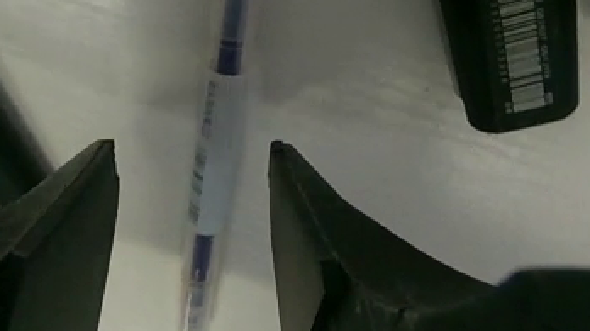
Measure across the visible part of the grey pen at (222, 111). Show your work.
True size ~ 1.0 cm
Opposite edges: (203, 108), (245, 115)
Size in the image = sqrt((245 - 203)**2 + (115 - 108)**2) = 43 px
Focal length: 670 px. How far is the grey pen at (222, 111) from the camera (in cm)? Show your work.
Depth = focal length * true size / size in the image = 670 * 1.0 / 43 = 15.6 cm
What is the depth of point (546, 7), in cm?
13.0
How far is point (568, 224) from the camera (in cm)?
17.2
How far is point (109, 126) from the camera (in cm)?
16.7
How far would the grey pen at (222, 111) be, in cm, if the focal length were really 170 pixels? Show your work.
Depth = focal length * true size / size in the image = 170 * 1.0 / 43 = 4.0 cm
